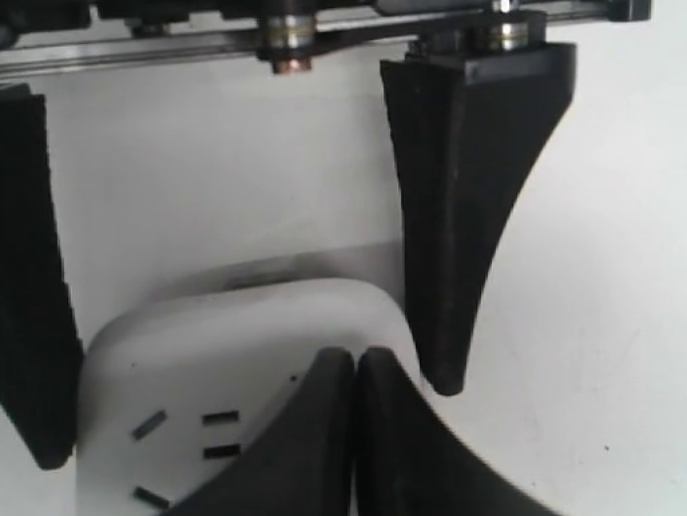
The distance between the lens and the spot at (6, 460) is 16.2 centimetres.
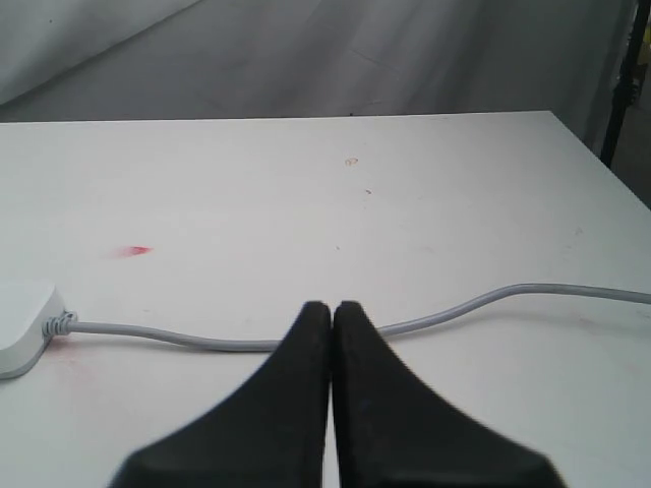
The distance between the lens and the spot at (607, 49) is 89.4 centimetres.
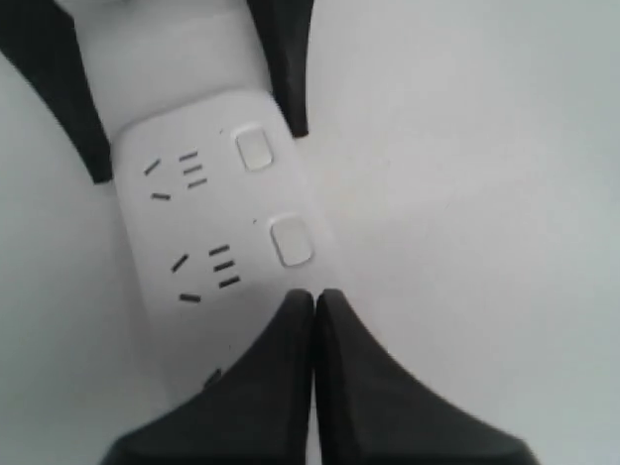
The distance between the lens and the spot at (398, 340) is 18.7 centimetres.
